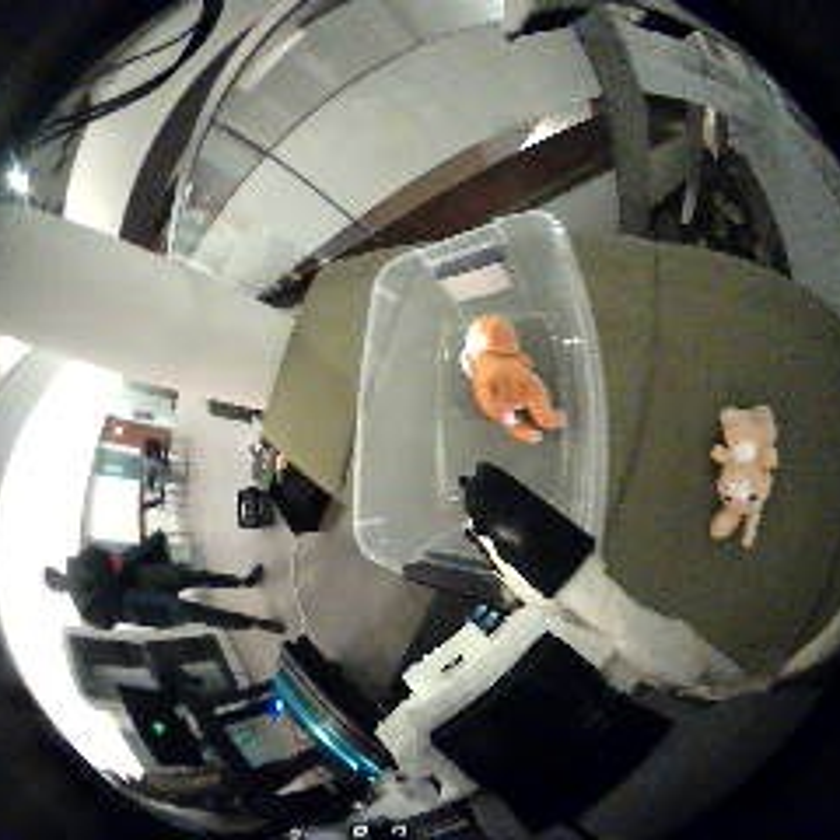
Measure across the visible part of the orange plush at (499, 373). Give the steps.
Actual size ≈ 20.6 cm
Edges: (472, 326), (538, 441)
Size in the image = √((538 - 472)² + (441 - 326)²) = 133 px
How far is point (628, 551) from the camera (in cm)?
30.1
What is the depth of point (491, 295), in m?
0.436
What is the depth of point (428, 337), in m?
0.513
